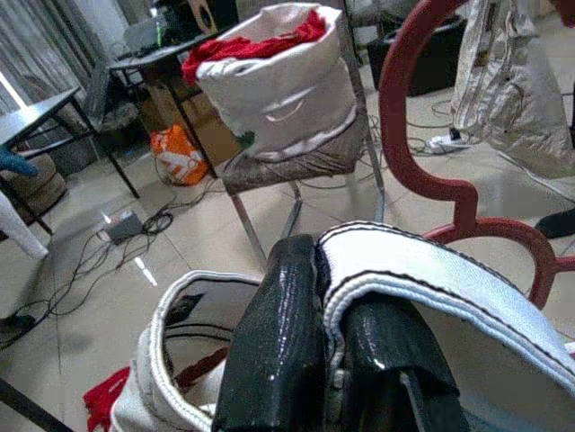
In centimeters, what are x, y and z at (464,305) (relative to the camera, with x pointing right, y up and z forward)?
(3.3, -1.6, 6.7)

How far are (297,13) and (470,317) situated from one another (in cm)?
112.7

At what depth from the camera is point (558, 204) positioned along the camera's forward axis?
112.5 centimetres

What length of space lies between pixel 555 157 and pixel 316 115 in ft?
2.096

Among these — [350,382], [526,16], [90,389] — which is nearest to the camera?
[350,382]

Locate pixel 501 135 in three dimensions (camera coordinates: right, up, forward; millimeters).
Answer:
(567, 218, 958)

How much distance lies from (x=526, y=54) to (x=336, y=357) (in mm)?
1082

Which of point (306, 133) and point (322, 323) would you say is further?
point (306, 133)

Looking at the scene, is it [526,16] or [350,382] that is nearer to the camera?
[350,382]

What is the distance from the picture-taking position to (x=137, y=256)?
1.628 metres

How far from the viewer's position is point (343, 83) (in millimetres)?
1025

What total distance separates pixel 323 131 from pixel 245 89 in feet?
0.797

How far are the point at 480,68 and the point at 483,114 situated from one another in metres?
0.125

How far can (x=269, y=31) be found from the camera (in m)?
1.081

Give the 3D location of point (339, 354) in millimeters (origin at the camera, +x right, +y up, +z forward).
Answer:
(8, -23, 61)

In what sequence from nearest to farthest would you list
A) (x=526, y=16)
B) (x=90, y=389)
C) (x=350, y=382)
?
(x=350, y=382)
(x=526, y=16)
(x=90, y=389)

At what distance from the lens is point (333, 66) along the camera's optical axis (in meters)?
0.960

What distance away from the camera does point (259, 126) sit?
961mm

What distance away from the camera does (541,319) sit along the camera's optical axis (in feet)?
0.257

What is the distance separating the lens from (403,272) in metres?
0.066

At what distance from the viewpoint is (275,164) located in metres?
1.003

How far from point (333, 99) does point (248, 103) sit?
0.780 feet
